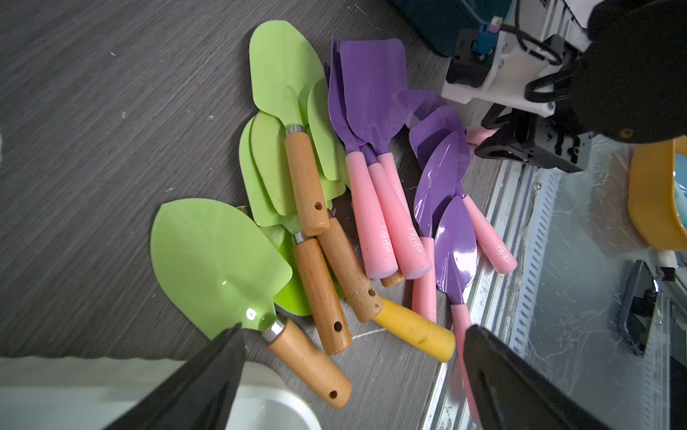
- Rotate this picture by 180°. Which side is the brown handle at column 311, row 205 on relative to the pink handle at column 504, row 263, right or left? Answer in JSON.
- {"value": "right"}
- If the aim is to nudge the pink handle at column 504, row 263 so it ends up nearer the brown handle at column 311, row 205, should the gripper contact the pink handle at column 504, row 263 on its right or left side from the camera's perspective? Answer in JSON.
- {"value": "right"}
- Would the brown handle at column 311, row 205 need a longer hook than the pink handle at column 504, row 263 to pull it in to the camera? Answer in JSON.
- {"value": "no"}
